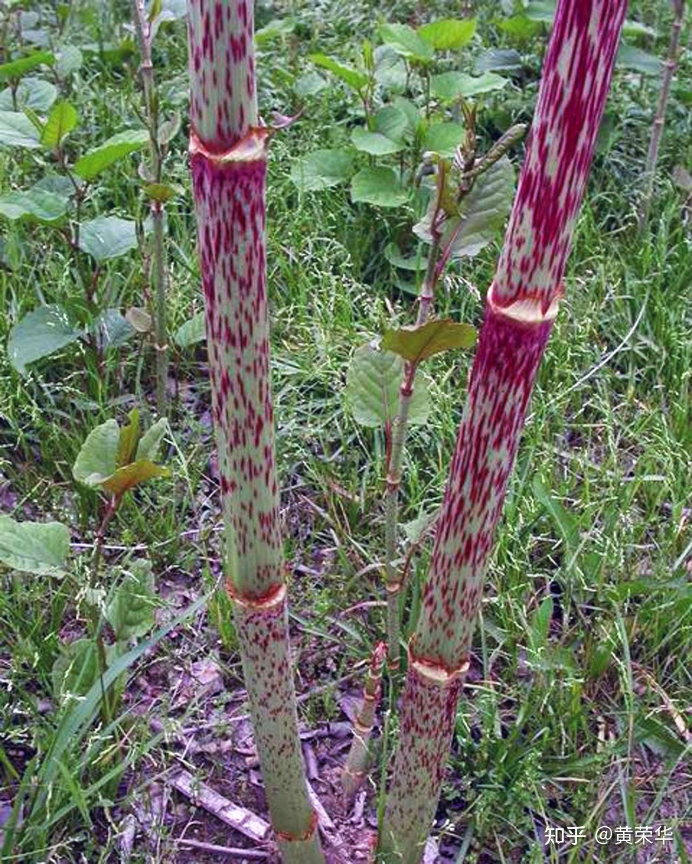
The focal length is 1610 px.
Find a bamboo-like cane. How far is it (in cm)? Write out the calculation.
Pixel: (364, 727)
Opposite edges: (348, 803), (381, 642)
Size in the image = sqrt((381 - 348)^2 + (803 - 642)^2) = 164 px
Physical size: about 8.9 cm
Distance = focal length * physical size / size in the image = 1610 * 8.9 / 164 = 87.4 cm
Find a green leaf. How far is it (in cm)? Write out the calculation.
Pixel: (89, 706)
Opposite edges: (4, 851), (211, 592)
Size in the image = sqrt((211 - 4)^2 + (851 - 592)^2) = 332 px
Physical size: about 17.4 cm
Distance = focal length * physical size / size in the image = 1610 * 17.4 / 332 = 84.4 cm
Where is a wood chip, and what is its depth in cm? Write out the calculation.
Pixel: (221, 806)
Opposite edges: (171, 775), (268, 836)
Size in the image = sqrt((268 - 171)^2 + (836 - 775)^2) = 115 px
Physical size: about 6.4 cm
Distance = focal length * physical size / size in the image = 1610 * 6.4 / 115 = 89.6 cm
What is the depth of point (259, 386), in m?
0.673
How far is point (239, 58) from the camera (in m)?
0.607
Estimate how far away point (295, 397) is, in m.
1.140
